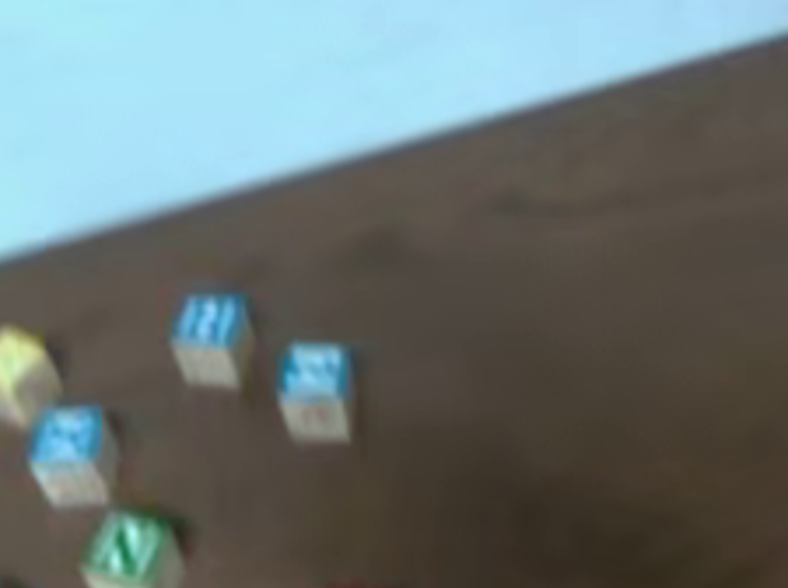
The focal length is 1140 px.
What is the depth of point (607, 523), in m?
0.467
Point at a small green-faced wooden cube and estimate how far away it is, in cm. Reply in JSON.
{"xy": [134, 565], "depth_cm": 46.2}
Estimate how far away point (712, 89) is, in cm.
67.6
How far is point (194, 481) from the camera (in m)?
0.524
